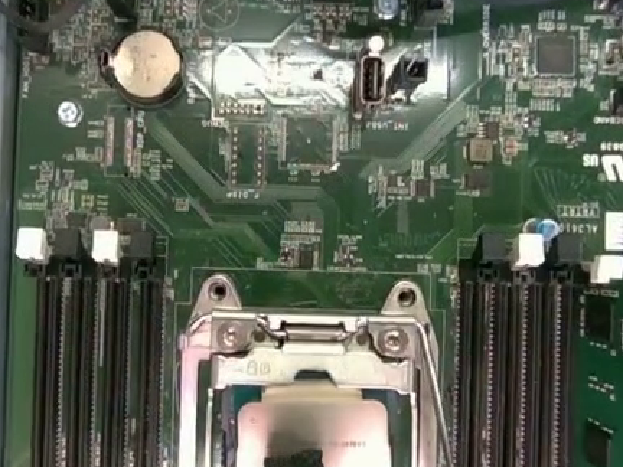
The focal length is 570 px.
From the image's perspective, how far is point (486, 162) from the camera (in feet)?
0.57

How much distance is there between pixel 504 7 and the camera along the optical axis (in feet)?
0.59

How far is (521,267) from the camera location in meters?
0.16

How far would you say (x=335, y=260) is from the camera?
0.17 m

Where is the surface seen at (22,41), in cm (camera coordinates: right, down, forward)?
(-8.6, -5.7, 16.3)

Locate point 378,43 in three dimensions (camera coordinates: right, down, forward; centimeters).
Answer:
(1.9, -5.3, 16.4)

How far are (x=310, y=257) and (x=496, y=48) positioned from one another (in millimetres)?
85

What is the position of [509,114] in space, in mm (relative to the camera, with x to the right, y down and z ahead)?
(59, -36, 178)

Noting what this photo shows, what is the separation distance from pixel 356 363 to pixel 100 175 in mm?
94

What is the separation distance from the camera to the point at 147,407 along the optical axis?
16.3cm

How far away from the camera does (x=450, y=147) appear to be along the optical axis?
17.6 cm

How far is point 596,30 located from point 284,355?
136mm

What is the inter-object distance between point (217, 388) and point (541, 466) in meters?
0.10

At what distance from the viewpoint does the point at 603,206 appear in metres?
0.18

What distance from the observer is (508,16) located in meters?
0.18

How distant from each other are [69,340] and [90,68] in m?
0.08

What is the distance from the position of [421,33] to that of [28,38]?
0.12 metres

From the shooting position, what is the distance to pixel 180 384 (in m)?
0.16
